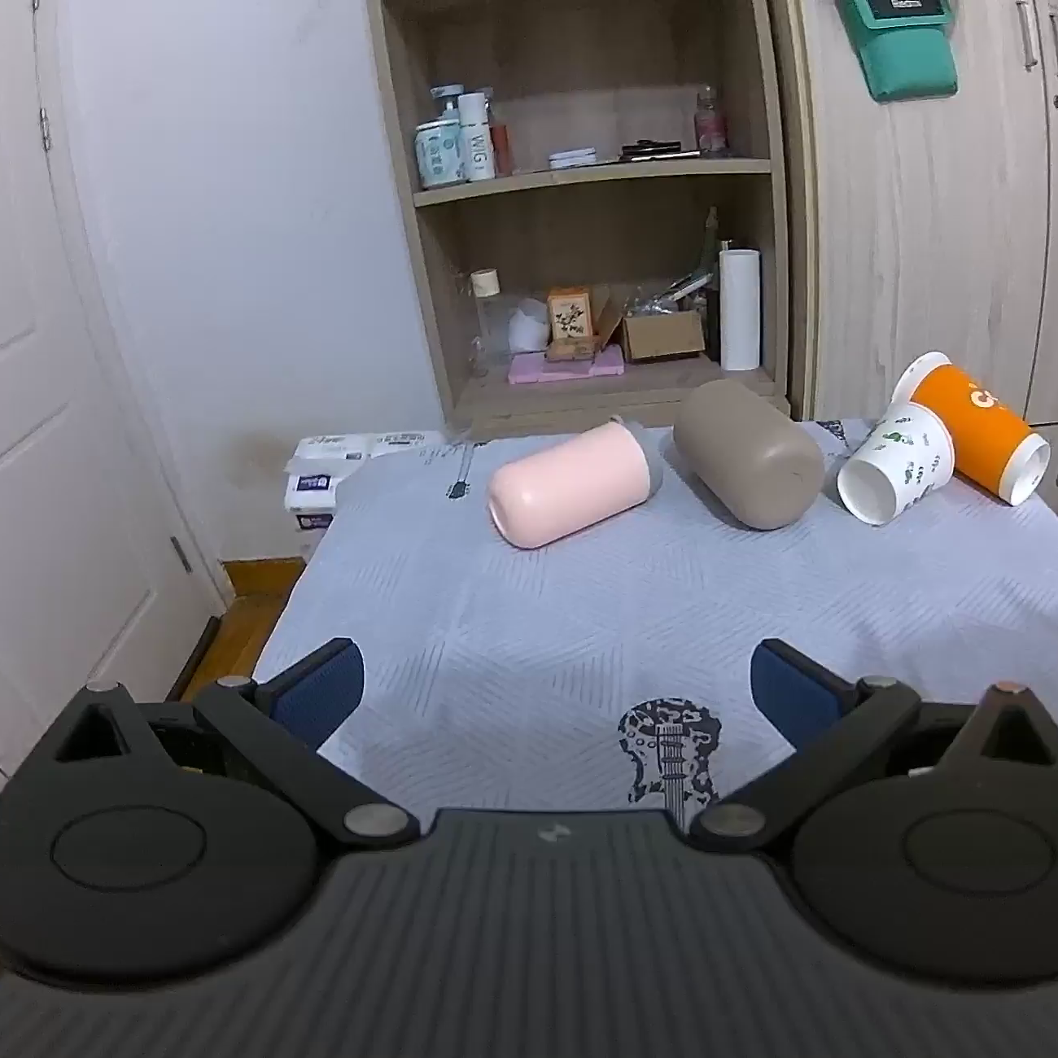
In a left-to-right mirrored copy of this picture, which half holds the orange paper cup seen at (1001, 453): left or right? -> left
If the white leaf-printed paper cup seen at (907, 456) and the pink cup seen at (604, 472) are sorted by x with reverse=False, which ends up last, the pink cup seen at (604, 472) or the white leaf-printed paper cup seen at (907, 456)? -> the white leaf-printed paper cup
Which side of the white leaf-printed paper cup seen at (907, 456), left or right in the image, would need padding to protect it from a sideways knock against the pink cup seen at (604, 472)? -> left
